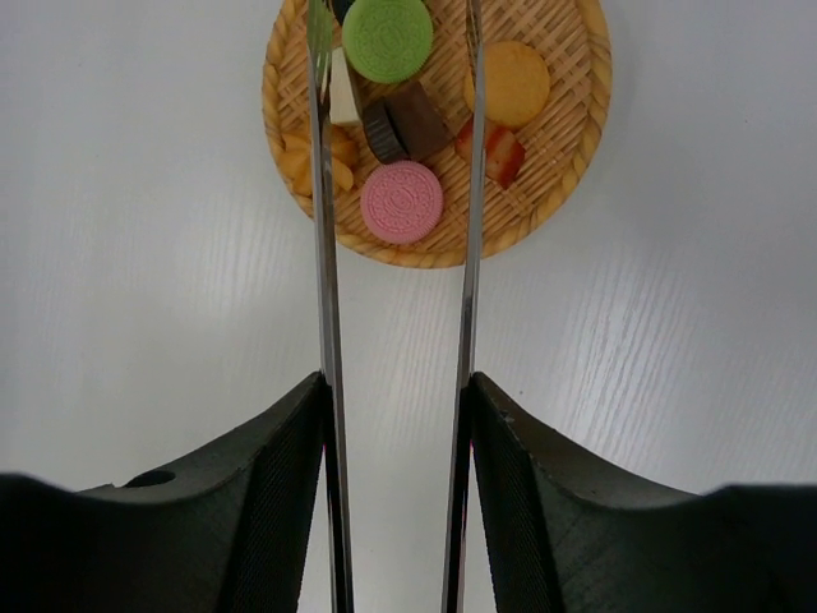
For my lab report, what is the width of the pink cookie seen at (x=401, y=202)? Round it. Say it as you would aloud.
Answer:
four centimetres
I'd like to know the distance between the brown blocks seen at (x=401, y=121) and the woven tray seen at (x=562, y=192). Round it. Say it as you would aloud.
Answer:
nine centimetres
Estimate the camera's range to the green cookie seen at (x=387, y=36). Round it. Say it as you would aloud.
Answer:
twenty-four centimetres
